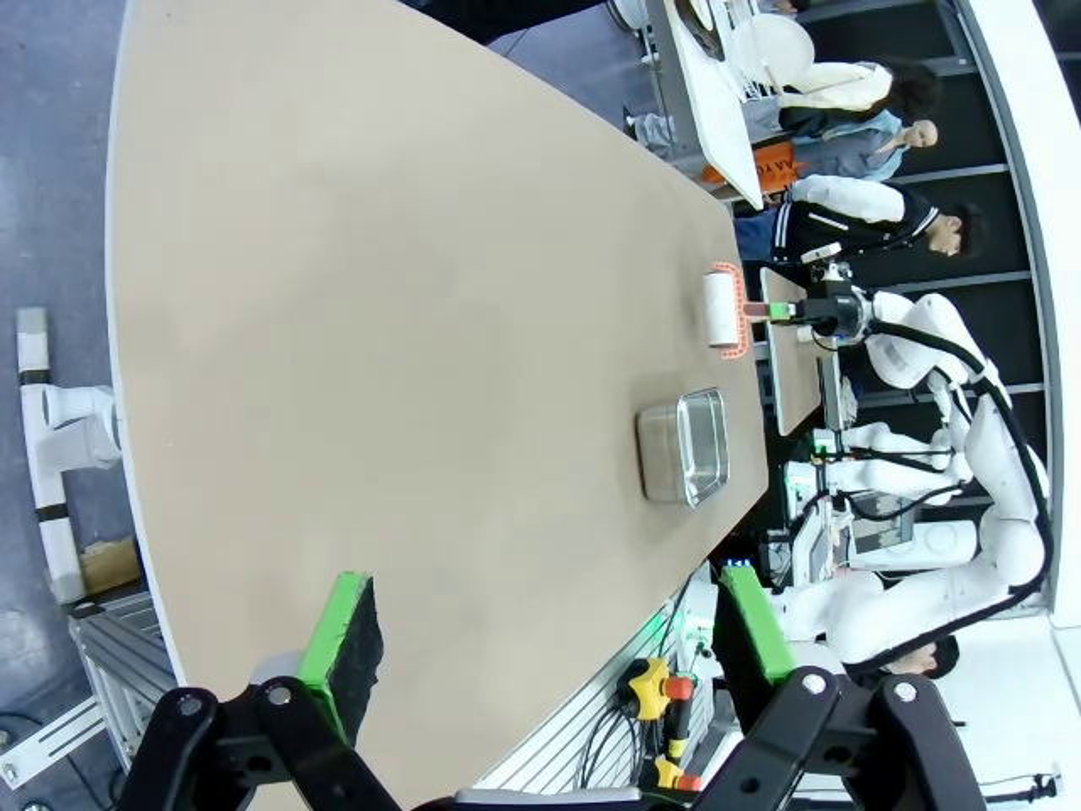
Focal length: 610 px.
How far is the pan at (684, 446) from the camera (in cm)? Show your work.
True span: about 11.8 cm
Edges: (677, 399), (689, 508)
Apparent span = sqrt((689 - 677)^2 + (508 - 399)^2) = 110 px
Depth = focal length * true span / apparent span = 610 * 11.8 / 110 = 65.4 cm
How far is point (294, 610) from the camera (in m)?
0.30
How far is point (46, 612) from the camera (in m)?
0.75
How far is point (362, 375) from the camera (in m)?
0.35
